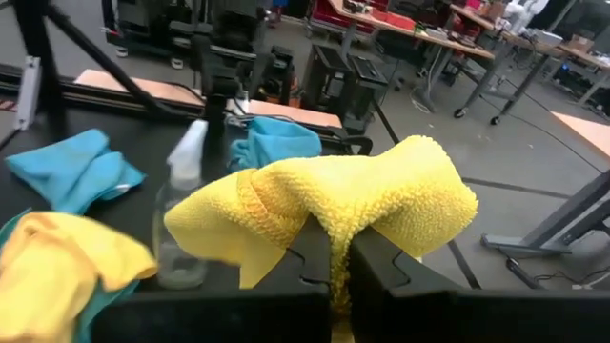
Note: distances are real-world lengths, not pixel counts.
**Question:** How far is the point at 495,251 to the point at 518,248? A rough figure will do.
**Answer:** Roughly 17 cm in a straight line.

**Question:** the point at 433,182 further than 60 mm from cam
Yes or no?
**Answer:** Yes.

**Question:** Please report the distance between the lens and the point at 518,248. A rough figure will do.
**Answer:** Somewhere near 208 cm.

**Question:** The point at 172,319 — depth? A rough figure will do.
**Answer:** 4 cm.

